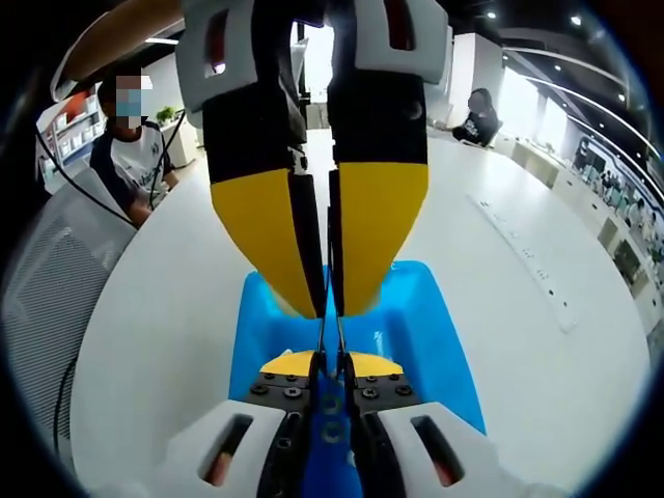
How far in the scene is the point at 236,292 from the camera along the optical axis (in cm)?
18.5

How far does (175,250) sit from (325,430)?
0.830 ft

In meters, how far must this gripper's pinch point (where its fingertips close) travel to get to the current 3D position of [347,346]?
0.026

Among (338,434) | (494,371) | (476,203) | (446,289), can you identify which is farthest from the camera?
(476,203)

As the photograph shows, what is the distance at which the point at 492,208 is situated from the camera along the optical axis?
1.038 feet

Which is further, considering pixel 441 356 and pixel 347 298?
pixel 441 356

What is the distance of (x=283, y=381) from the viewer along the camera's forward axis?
7.4 centimetres

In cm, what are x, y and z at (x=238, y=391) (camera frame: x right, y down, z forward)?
(-4.6, 6.6, 8.3)

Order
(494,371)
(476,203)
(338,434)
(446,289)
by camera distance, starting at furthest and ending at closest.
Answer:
(476,203)
(446,289)
(494,371)
(338,434)

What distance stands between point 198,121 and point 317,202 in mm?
256

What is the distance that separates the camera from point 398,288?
0.154 m

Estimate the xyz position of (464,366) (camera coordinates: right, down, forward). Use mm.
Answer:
(68, 59, 90)

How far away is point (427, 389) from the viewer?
0.116m

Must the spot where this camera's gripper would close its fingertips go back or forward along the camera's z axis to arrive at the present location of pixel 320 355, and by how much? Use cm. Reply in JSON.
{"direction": "back", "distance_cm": 2.4}

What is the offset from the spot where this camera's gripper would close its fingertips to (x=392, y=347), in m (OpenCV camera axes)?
(0.040, 0.007, 0.024)

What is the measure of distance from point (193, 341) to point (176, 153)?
11.471ft

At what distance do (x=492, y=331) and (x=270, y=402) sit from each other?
194mm

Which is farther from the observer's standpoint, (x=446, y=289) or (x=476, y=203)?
(x=476, y=203)

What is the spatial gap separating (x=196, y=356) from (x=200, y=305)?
0.051 meters

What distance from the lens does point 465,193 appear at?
34.7 cm

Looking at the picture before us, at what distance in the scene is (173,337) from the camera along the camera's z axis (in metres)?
0.144

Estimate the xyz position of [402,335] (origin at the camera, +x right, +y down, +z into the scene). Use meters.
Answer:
(0.052, 0.062, 0.154)

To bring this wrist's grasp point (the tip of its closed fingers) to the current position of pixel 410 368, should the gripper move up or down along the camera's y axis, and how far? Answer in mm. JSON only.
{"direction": "down", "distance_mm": 20}

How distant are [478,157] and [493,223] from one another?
478 mm

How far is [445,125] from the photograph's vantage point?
2704 millimetres

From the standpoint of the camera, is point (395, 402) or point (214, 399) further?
point (214, 399)

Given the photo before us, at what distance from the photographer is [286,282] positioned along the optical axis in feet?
0.193
